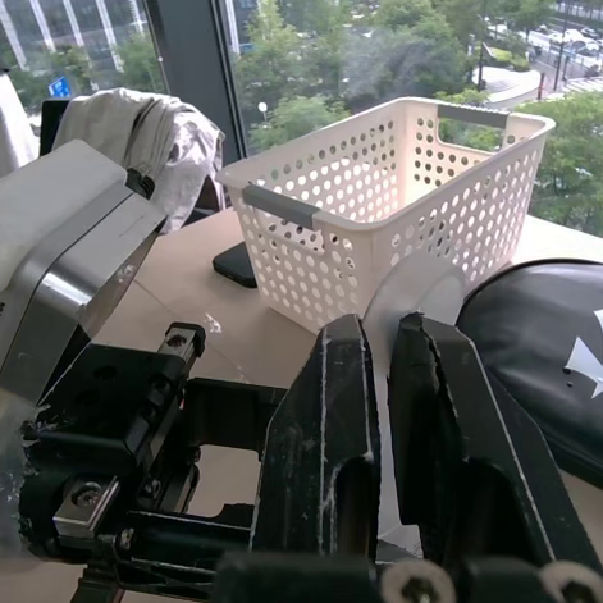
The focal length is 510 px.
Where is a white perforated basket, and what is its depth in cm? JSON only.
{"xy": [362, 192], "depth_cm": 48.4}
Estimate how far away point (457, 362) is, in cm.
7.5
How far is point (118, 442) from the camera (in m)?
0.120
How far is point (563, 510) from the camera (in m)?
0.059
